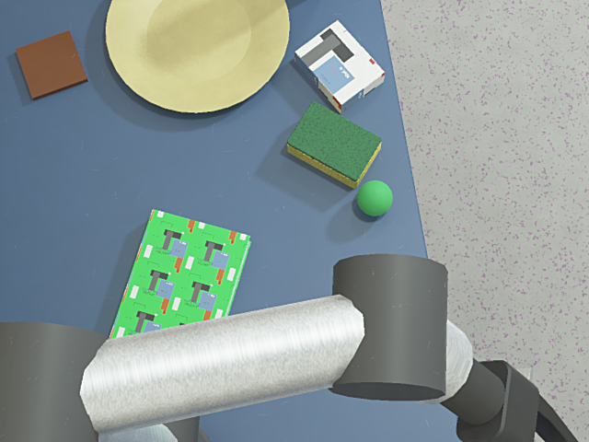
The ball @ (375, 198) is at a depth of 1.40 m.
The distance from the camera to the box @ (339, 66) is 1.47 m.
The camera sees the sponge @ (334, 145) at a depth of 1.43 m.
The estimated depth of the tile @ (51, 65) from the camera is 1.50 m.
Between point (322, 399) and point (506, 322), the one that comes first in depth is point (322, 399).
Seen from the camera, point (329, 54) lies at a depth of 1.47 m.
The distance between the lens and point (293, 67) is 1.50 m.
